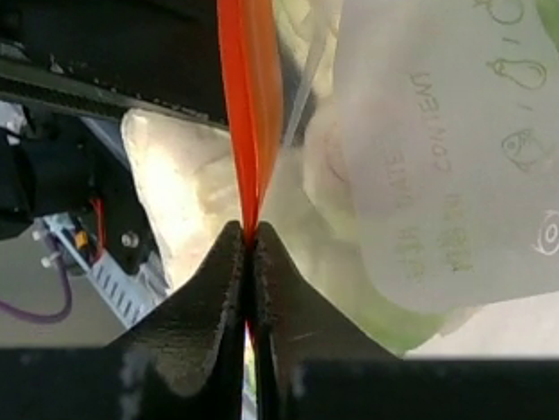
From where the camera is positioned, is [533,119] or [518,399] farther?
[533,119]

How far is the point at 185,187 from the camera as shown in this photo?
0.590ft

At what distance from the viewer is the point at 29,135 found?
21.95 inches

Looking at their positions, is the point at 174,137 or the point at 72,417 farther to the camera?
the point at 174,137

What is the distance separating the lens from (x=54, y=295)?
61.2 cm

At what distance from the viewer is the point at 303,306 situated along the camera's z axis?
0.101m

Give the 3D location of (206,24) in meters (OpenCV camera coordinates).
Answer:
(-0.018, -0.047, 0.166)

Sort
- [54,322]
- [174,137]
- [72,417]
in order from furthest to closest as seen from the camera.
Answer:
[54,322] → [174,137] → [72,417]

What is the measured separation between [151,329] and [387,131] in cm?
11.2

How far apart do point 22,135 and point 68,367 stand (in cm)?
54.8

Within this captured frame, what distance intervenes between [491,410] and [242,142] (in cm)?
13.0

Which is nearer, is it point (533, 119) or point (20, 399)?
point (20, 399)

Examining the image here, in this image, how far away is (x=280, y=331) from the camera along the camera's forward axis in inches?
3.55

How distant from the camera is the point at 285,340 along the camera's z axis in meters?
0.087

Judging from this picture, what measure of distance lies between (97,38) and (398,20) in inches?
3.34

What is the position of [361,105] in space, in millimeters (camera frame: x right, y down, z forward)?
(22, -29, 183)

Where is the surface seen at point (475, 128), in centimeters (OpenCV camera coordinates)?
(5.5, -2.4, 18.9)

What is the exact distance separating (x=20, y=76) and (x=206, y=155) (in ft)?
0.173

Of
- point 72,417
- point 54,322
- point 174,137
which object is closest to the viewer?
point 72,417

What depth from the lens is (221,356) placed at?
0.265 feet

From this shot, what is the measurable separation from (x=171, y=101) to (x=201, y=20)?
2.2 cm

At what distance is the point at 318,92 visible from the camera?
0.598 feet

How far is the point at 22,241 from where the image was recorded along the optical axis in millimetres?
643
